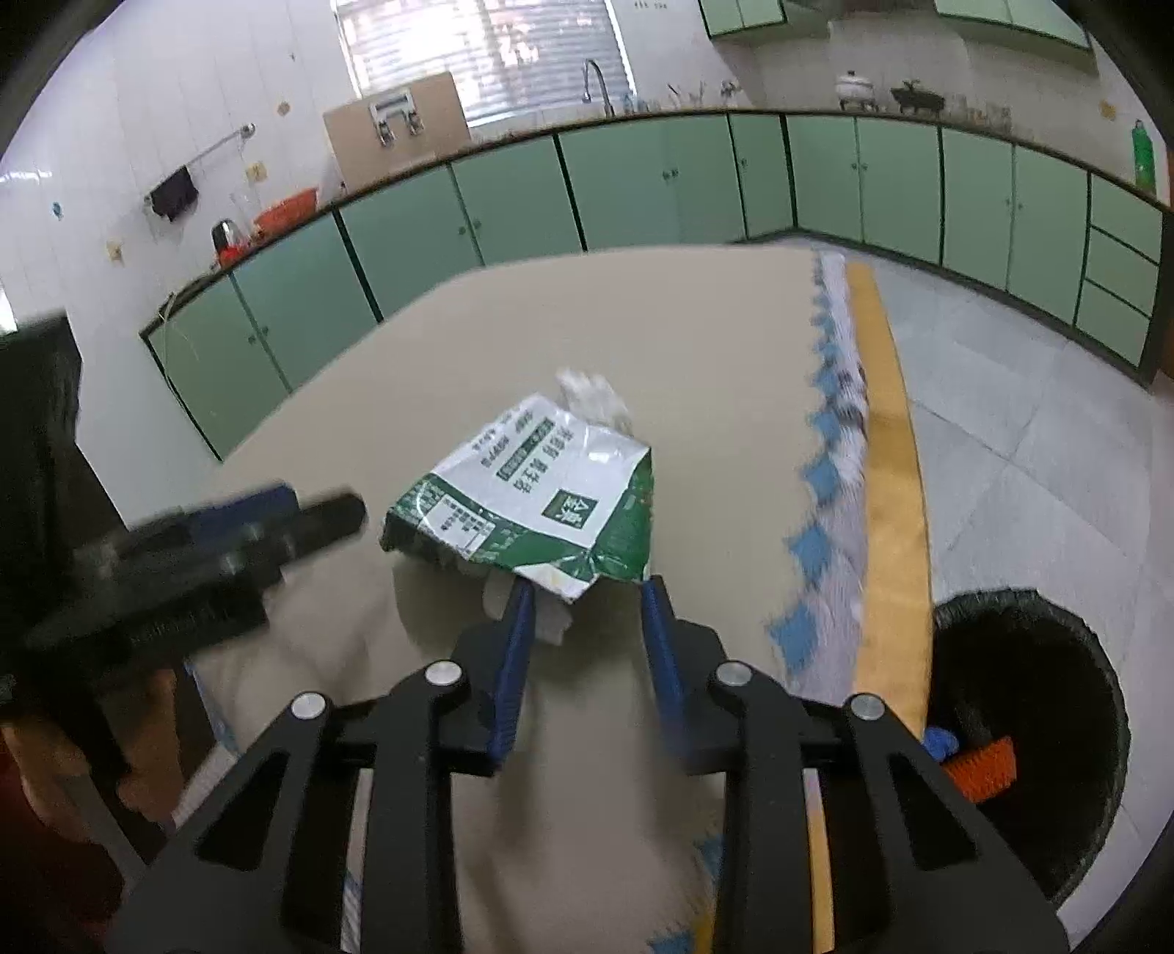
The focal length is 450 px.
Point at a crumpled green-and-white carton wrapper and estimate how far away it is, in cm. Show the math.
Pixel: (536, 500)
Edges: (450, 454), (649, 544)
Apparent size = sqrt((649 - 450)^2 + (544 - 454)^2) = 218 px
Actual size ≈ 7.1 cm
Depth = focal length * actual size / apparent size = 450 * 7.1 / 218 = 14.7 cm
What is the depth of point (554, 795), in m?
0.112
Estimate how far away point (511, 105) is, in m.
1.572
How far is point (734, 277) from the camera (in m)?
0.364
